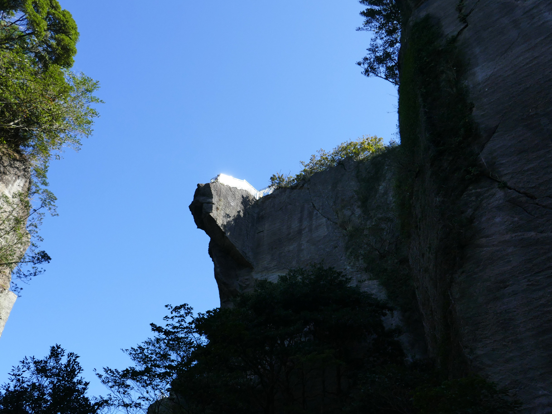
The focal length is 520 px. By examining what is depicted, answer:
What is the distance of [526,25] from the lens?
1180 centimetres

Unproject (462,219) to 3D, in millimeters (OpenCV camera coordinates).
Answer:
(3665, 242, 10380)

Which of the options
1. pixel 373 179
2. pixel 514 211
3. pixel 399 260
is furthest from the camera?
pixel 373 179

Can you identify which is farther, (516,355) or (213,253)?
(213,253)

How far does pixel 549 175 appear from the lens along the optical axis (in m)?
9.60

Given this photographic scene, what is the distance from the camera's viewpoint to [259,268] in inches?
813

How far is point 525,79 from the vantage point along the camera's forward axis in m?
11.0

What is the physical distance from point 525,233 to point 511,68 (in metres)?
4.12

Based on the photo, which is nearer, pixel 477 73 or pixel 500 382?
pixel 500 382

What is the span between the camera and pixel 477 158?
10.9 meters

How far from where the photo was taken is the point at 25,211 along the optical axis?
62.7ft

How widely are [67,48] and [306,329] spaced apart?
1681 cm

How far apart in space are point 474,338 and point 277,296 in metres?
6.27

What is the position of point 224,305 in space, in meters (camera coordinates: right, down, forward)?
(-1.96, 3.69, 19.65)

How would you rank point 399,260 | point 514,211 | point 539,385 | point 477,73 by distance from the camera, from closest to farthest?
point 539,385
point 514,211
point 477,73
point 399,260

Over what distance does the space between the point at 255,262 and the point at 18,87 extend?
11084mm

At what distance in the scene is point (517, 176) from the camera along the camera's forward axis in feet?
32.9

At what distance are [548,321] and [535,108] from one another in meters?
4.43

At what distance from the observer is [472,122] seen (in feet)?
37.5

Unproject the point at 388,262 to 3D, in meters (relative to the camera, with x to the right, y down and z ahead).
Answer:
(3.51, 1.72, 16.44)

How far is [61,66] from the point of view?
22.7 m

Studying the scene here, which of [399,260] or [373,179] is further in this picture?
[373,179]

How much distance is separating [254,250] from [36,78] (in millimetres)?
10766
